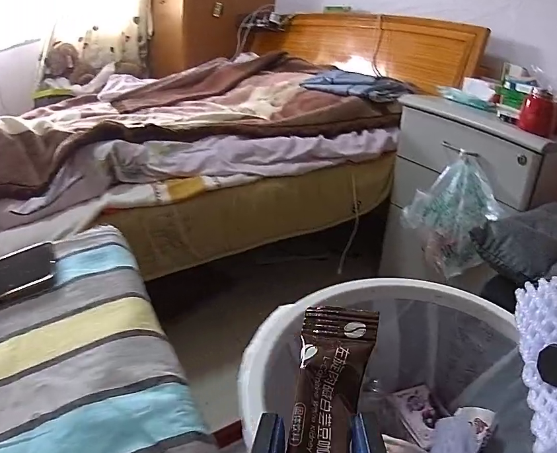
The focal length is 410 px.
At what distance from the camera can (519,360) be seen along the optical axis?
0.897 ft

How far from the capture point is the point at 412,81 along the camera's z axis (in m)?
1.326

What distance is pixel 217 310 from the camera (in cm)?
108.8

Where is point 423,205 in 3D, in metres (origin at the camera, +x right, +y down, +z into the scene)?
(0.332, -0.058, 0.903)

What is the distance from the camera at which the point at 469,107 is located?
3.022 feet

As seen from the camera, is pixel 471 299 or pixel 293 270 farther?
pixel 293 270

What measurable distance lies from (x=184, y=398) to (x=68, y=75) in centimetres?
262.6

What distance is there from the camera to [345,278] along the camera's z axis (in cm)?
119.7

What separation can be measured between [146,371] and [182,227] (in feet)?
1.952

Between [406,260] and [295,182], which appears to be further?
[406,260]

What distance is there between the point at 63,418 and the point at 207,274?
3.369 ft

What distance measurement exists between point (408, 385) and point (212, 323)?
2.480ft

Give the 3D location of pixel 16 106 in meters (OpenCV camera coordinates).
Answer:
(-1.721, -0.896, 2.222)

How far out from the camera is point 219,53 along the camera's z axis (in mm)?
2110

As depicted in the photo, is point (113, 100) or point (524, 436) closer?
point (524, 436)

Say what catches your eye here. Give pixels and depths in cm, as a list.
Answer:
- brown coffee sachet (326, 438): 10.1 cm
- white trash bin (259, 346): 26.2 cm

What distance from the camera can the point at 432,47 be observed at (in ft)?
4.052

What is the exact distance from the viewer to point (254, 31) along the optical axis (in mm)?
2035
